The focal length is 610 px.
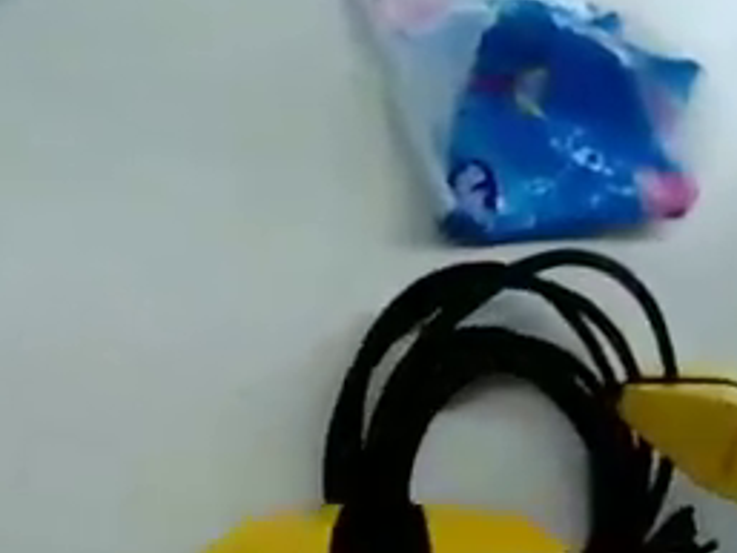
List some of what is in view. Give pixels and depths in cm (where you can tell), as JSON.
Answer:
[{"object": "white table", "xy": [98, 259], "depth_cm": 12.4}, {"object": "blue tissue pack", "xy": [540, 101], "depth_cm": 19.1}, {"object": "coiled black cable", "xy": [486, 405]}]

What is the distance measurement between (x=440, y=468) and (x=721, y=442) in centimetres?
7.7

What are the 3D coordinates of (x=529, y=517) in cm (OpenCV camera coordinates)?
(4.4, 6.7, 15.5)

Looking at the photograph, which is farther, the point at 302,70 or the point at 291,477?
the point at 302,70

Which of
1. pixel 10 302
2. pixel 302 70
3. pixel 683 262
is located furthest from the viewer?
pixel 683 262

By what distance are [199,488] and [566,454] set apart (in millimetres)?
105

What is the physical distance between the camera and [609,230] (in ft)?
0.681

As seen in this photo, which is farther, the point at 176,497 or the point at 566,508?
the point at 566,508

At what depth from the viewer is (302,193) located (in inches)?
6.02

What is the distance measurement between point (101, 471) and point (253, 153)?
8.5 cm

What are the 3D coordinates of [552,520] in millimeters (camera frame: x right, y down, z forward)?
(52, 70, 158)

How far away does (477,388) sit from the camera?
159mm

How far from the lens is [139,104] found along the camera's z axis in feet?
0.453

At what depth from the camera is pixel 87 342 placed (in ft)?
0.385

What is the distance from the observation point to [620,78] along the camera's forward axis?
0.665ft

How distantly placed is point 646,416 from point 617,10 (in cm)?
21.7

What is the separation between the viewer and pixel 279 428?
0.132m

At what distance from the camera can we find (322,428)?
0.137m
